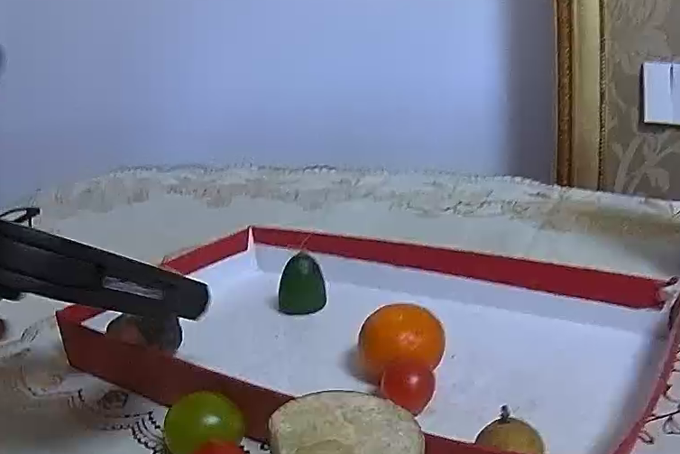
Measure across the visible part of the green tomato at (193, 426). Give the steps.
Real span ≈ 3.6 cm
Opposite edges: (164, 439), (238, 408)
Span in the image = √((238 − 164)² + (439 − 408)²) = 80 px
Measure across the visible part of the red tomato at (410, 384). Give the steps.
Real span ≈ 2.5 cm
Opposite edges: (384, 370), (432, 396)
Span in the image = √((432 − 384)² + (396 − 370)²) = 55 px
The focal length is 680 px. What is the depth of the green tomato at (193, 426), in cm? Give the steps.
Depth = focal length × real span ÷ span in the image = 680 × 3.6 ÷ 80 = 30.6 cm
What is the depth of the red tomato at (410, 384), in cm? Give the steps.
Depth = focal length × real span ÷ span in the image = 680 × 2.5 ÷ 55 = 30.9 cm
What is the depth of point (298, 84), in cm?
111.2
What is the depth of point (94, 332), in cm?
35.0
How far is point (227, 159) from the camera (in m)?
1.199
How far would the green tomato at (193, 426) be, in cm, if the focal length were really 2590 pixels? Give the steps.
Depth = focal length × real span ÷ span in the image = 2590 × 3.6 ÷ 80 = 116.5 cm
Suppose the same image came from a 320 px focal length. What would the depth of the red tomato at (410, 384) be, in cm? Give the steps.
Depth = focal length × real span ÷ span in the image = 320 × 2.5 ÷ 55 = 14.5 cm
